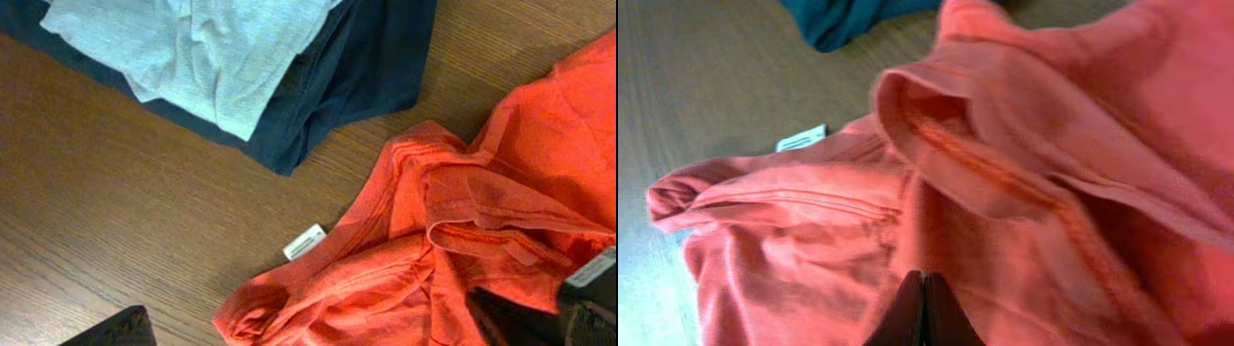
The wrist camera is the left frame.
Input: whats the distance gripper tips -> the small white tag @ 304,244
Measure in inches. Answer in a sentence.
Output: It's 8.8 inches.
